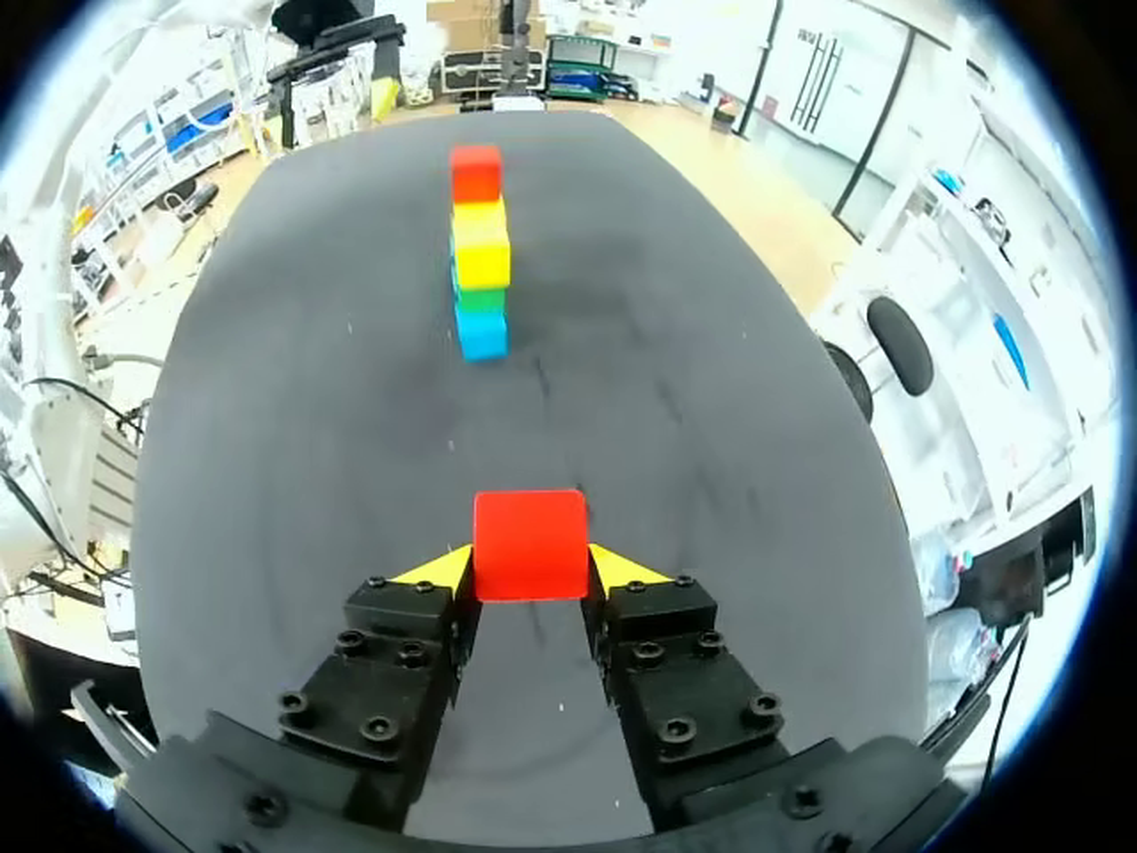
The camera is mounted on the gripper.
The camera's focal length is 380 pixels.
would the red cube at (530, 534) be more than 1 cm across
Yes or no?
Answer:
Yes
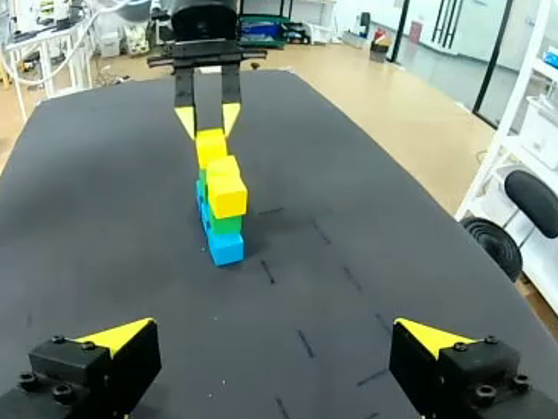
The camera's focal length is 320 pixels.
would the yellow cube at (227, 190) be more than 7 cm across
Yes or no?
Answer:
No
